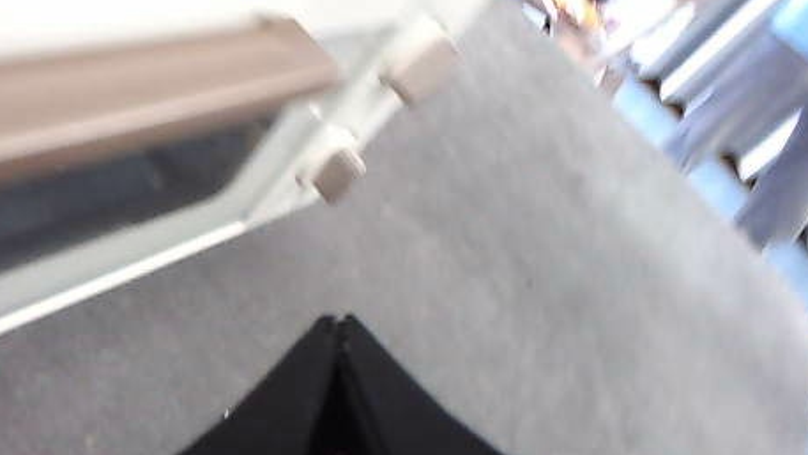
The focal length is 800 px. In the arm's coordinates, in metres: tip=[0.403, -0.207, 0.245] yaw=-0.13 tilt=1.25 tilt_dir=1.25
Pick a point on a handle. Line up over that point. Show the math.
Handle: pixel (76, 105)
Where the gripper would land: below the image
Gap right in the image: about -0.050 m
Gap up in the image: about 0.079 m
Image right, in the arm's axes = (cos(yaw), sin(yaw)) = (cos(-0.13), sin(-0.13)) = (0.992, -0.130)
Image up, in the arm's axes = (-sin(yaw), cos(yaw)) = (0.130, 0.992)
Move = gap right * image right + gap up * image up = -0.050 * (0.992, -0.130) + 0.079 * (0.130, 0.992) = (-0.039, 0.085) m
Target = tip + move = (0.403, -0.207) + (-0.039, 0.085) = (0.364, -0.122) m
Length of the move = sqrt((-0.039)^2 + 0.085^2) = 0.094 m
Lined up to begin with (within 0.02 m)? 0.094 >= 0.02, so no
